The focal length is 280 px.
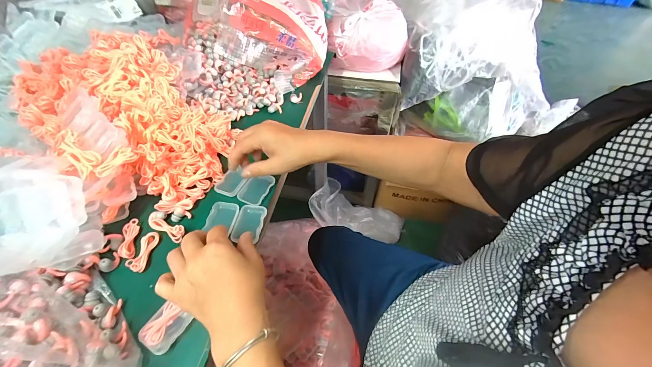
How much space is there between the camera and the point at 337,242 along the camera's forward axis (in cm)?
60.0

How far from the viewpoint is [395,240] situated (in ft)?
3.624

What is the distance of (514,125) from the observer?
876 millimetres

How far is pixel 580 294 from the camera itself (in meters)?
0.176

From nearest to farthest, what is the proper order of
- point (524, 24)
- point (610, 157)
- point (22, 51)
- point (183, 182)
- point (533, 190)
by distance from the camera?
point (610, 157) → point (533, 190) → point (183, 182) → point (22, 51) → point (524, 24)

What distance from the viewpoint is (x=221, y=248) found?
0.275m

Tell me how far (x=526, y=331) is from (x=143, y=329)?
0.342 m

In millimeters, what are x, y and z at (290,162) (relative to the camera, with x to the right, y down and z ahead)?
(-46, -27, 356)

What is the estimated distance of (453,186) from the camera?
0.380m

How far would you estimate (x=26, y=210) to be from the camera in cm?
29.8

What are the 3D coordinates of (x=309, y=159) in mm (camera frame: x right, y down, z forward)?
(-21, -30, 359)

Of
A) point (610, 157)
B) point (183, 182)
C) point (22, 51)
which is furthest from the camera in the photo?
point (22, 51)

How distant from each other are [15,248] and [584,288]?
500mm

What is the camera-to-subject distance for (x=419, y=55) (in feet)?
2.350

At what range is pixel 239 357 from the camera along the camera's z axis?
226mm

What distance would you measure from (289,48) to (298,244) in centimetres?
56.2

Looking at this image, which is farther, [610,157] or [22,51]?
[22,51]

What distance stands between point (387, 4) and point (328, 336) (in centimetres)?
82.1

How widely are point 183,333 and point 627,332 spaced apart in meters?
0.350

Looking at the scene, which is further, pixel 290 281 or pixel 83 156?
pixel 290 281

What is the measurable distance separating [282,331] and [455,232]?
710 millimetres

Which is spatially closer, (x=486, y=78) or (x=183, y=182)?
(x=183, y=182)

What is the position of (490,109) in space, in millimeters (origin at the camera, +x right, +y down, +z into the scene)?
(481, -215, 815)
